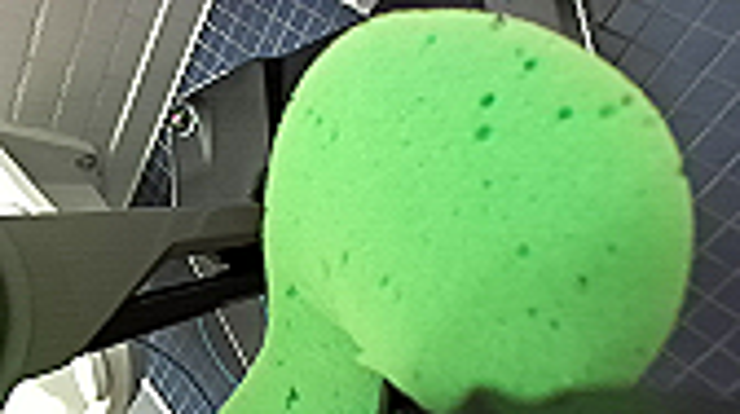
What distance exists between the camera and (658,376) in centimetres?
61.7

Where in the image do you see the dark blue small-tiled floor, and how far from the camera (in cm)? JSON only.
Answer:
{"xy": [689, 68], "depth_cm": 56.9}

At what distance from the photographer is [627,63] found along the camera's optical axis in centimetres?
60.6

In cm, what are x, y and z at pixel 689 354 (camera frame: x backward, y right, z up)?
(-59.7, 51.6, -22.6)

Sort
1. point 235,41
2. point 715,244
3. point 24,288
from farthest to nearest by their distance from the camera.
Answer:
point 235,41 > point 715,244 > point 24,288

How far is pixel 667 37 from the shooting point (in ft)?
1.90

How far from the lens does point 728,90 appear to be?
0.55 m

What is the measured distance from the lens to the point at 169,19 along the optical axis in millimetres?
1070

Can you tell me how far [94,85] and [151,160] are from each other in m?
0.24

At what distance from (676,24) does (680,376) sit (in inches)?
21.46

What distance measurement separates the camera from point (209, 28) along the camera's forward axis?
1.00 metres

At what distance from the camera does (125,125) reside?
1166 mm

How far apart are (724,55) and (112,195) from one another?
58.80 inches

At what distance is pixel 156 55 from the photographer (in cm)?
110.4

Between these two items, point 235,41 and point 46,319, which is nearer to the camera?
point 46,319

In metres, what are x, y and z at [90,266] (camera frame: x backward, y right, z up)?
(-0.195, -0.137, -0.029)

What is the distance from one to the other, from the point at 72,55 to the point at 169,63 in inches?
8.82

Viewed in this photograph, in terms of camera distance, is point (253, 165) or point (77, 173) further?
point (77, 173)
